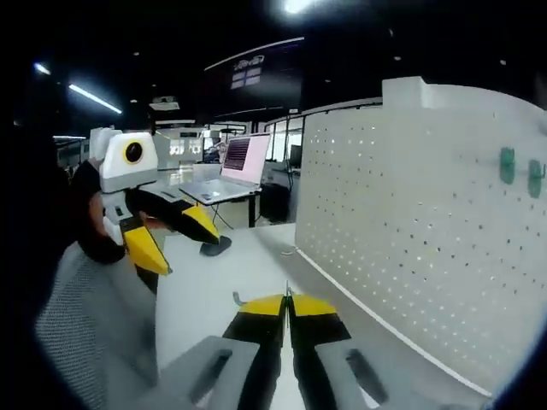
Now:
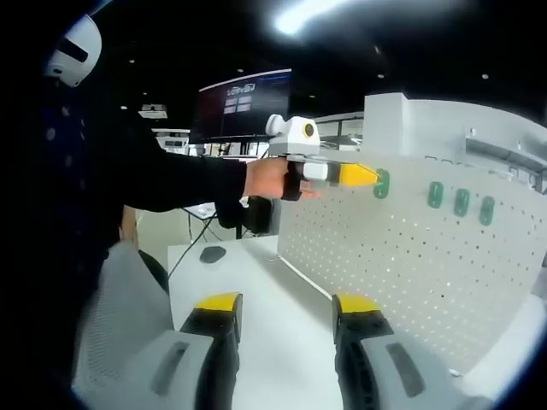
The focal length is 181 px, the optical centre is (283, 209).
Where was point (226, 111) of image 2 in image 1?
[233, 86]
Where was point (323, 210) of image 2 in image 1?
[354, 188]
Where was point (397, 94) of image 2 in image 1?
[415, 78]
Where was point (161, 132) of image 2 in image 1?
[175, 124]
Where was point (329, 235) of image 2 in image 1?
[362, 221]
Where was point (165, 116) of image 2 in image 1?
[177, 107]
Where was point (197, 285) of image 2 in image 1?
[192, 285]
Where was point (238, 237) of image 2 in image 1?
[250, 224]
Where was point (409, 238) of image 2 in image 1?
[474, 226]
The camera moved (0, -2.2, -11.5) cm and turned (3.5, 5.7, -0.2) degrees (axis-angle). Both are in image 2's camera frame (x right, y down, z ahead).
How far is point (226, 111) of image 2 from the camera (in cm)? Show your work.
Match in image 1: (233, 86)
Lens distortion: too large to triangulate
Depth by eye ≈ 76.6 cm
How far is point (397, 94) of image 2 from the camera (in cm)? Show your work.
Match in image 1: (415, 78)
Lens distortion: too large to triangulate
Depth by eye ≈ 196.3 cm
